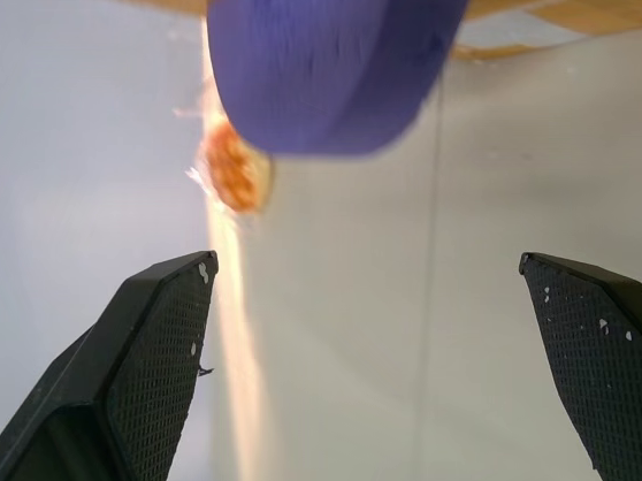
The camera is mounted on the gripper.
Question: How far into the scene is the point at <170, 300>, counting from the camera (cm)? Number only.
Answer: 7.6

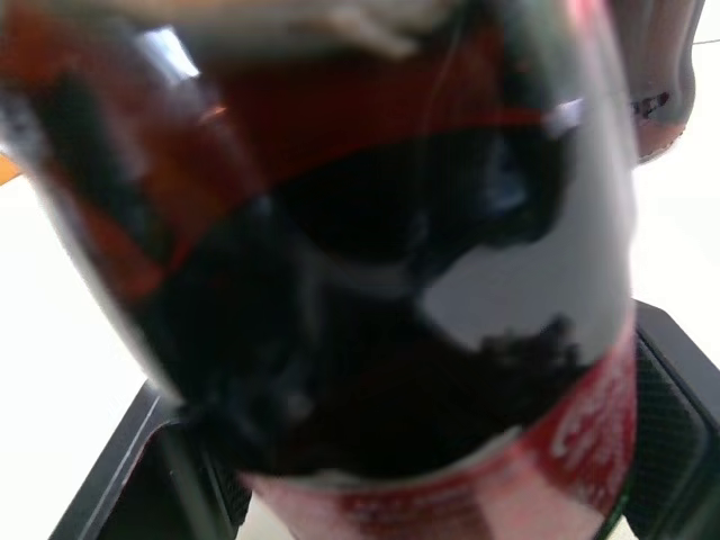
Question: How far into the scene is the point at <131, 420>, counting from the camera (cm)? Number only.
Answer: 6.7

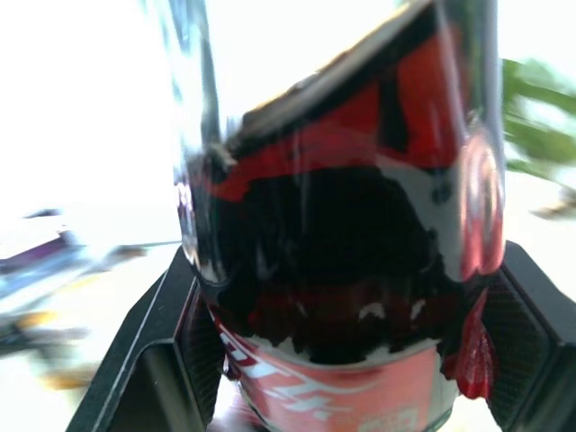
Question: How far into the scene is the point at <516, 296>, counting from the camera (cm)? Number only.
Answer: 6.2

